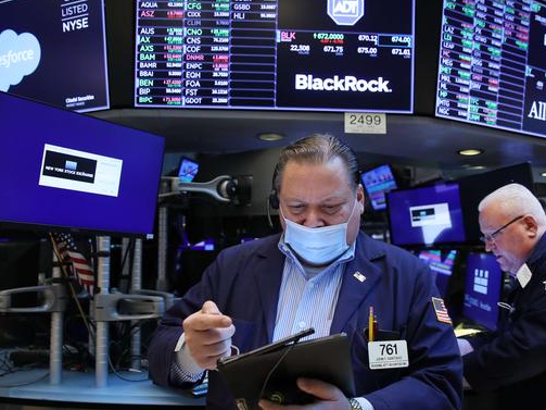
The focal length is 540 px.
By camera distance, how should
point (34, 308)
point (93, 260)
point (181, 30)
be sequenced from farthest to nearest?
point (181, 30) → point (93, 260) → point (34, 308)

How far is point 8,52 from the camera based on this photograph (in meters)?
2.80

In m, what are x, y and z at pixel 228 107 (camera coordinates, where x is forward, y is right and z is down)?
(2.72, -0.23, -0.50)

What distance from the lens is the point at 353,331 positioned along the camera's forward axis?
52.9 inches

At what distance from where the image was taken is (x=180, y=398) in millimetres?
1780

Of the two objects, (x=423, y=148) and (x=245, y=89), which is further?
(x=423, y=148)

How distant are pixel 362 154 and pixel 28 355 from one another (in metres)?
2.33

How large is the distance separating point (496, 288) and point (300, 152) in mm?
1739

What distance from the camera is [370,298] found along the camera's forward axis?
1.40m

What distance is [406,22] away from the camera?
111 inches

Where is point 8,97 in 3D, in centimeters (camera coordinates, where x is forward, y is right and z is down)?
(168, -85, -34)

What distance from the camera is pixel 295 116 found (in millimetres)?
2725

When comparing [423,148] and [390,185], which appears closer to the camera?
[423,148]

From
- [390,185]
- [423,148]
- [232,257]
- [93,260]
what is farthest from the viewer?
[390,185]

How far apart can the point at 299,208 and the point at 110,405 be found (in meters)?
0.90

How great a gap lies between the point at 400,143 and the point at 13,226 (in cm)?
227

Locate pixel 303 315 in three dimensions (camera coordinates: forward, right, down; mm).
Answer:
(1420, 79, 290)

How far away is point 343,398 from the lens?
1.16 metres

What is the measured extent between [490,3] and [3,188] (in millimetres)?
2756

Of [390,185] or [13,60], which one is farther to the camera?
[390,185]

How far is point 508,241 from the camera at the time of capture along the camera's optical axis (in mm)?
2335

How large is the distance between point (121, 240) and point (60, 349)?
2.81 feet

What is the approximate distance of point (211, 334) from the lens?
46.9 inches
